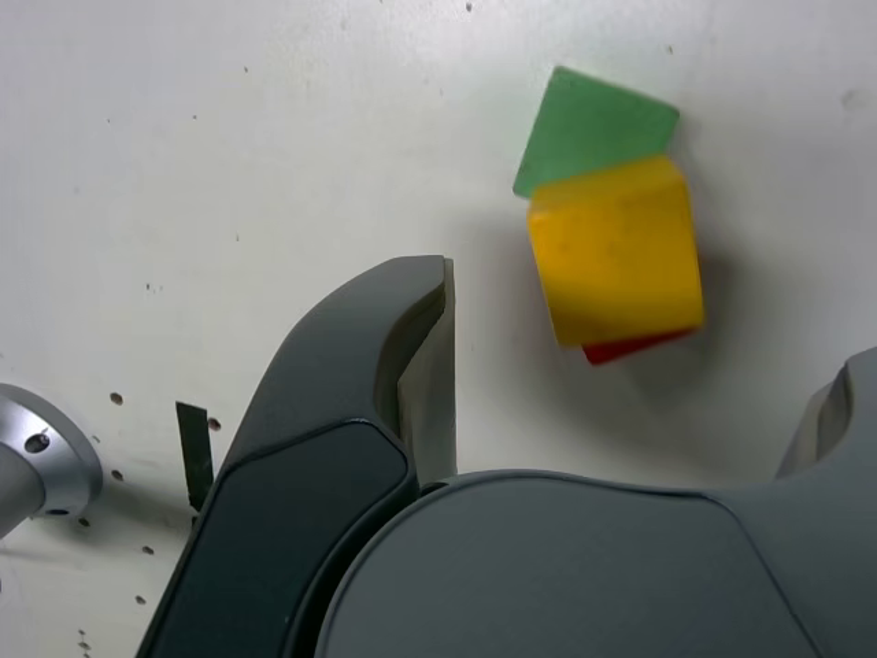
If a banner gradually covered the image from the bottom up, which of the yellow cube at [617, 267] or the green cube at [592, 124] would be hidden first?
[A] the yellow cube
[B] the green cube
[A]
If I push the yellow cube at [617, 267] from its left side, will it move toward the centre or away from the centre of the photo?
[A] toward the centre
[B] away from the centre
[B]
